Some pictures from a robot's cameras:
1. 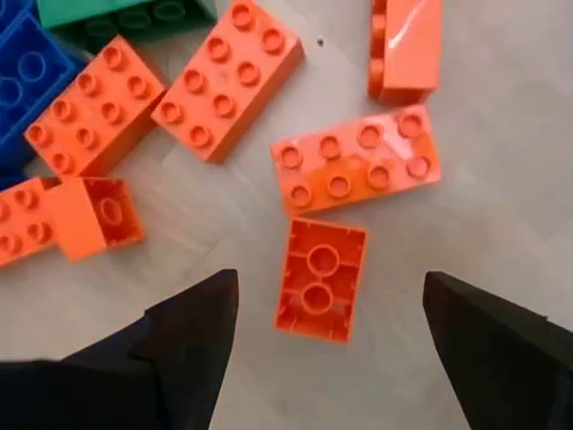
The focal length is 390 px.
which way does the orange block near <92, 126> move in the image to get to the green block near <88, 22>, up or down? Up
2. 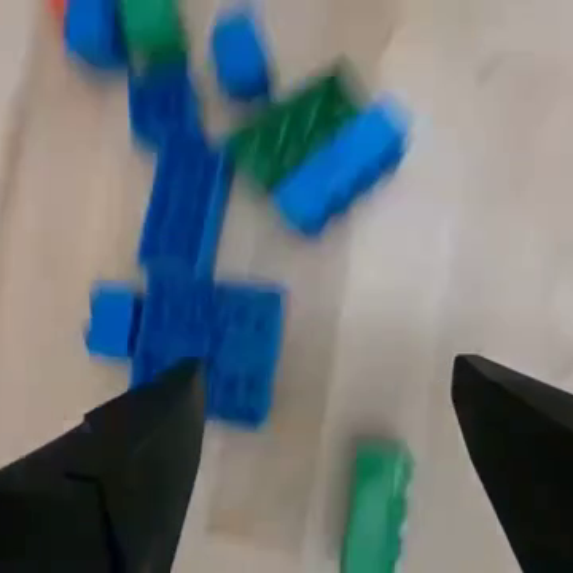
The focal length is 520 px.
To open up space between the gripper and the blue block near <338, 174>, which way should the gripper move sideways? Left
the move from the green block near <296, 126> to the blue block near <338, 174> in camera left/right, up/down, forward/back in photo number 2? Right: 0.7 in, down: 1.0 in, back: 0.6 in
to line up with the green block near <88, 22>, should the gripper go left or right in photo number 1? Left
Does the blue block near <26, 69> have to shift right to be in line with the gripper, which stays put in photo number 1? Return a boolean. True
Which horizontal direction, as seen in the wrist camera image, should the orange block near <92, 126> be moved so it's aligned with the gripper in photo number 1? Right
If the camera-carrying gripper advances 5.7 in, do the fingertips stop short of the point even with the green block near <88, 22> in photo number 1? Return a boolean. False
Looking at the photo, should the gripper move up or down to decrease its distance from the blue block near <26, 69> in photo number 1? Up
